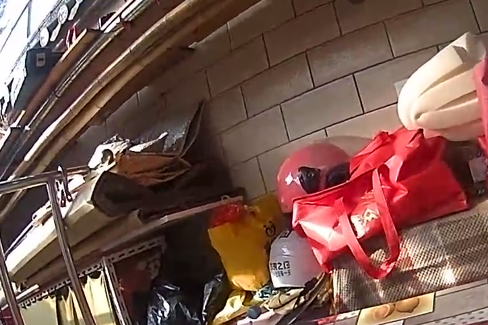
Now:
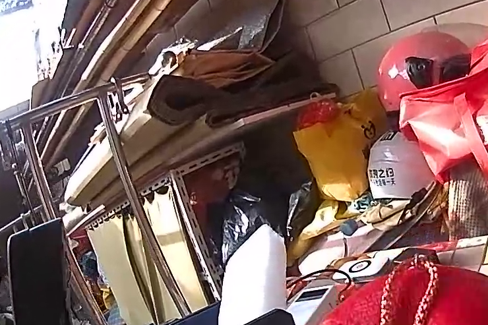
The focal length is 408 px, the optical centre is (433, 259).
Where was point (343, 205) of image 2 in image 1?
[250, 294]
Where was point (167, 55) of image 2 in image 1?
[105, 152]
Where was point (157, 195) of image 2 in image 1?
[89, 279]
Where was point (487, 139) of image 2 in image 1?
[359, 234]
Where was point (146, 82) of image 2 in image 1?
[87, 175]
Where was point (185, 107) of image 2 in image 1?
[121, 202]
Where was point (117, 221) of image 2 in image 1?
[50, 301]
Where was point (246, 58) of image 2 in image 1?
[169, 161]
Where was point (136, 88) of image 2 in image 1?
[77, 178]
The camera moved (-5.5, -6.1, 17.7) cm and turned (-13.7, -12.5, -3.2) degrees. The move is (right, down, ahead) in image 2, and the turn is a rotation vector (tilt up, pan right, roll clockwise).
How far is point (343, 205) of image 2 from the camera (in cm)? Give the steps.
Same point in image 1: (250, 294)
Lens distortion: too large to triangulate
Estimated depth ≈ 106.3 cm
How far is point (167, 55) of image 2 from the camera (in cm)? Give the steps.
Same point in image 1: (105, 152)
Lens distortion: too large to triangulate
Estimated depth ≈ 73.6 cm
